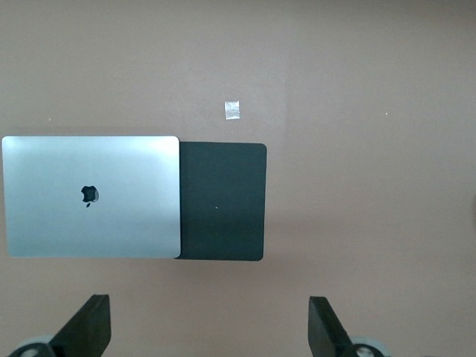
Exceeds 40cm in width: the silver laptop at column 86, row 196? (Y/N) N
distance camera the silver laptop at column 86, row 196
In cm, please. No need to be exact. Leave out the unit. 58
How long is the silver laptop at column 86, row 196 at its longest point (cm)? No need to be exact. Leave out the unit. 30
